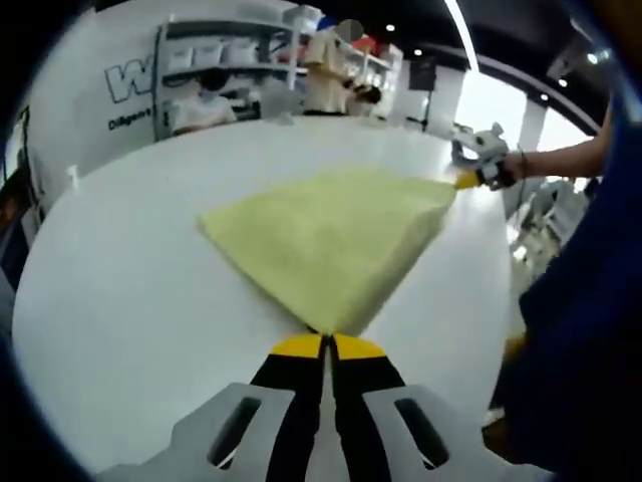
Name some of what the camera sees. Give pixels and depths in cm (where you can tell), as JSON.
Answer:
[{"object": "pale yellow garment", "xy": [331, 236], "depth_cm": 22.3}, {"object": "person", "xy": [201, 105], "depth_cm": 119.0}, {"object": "white table", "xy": [130, 291]}]

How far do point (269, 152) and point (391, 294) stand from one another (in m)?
0.459

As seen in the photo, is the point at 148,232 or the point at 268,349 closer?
the point at 268,349

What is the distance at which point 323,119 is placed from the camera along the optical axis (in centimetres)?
114.0

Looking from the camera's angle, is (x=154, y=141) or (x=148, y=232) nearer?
(x=148, y=232)

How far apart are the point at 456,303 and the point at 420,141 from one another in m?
1.150

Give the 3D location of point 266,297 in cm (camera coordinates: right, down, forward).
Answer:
(-5.0, 4.7, 17.0)

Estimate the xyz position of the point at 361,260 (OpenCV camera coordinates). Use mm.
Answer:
(34, 18, 201)

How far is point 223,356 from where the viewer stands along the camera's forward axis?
0.123m

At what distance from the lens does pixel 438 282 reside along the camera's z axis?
204 mm

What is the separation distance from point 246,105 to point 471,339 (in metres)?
2.761

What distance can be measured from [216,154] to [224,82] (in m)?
1.325

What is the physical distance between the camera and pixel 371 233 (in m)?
0.240

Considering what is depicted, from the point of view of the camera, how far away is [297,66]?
2063 mm

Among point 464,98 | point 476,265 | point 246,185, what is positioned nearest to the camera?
point 476,265

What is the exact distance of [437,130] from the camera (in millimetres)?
3851

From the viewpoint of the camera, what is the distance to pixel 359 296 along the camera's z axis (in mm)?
167

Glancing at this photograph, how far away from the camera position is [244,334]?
0.461 feet
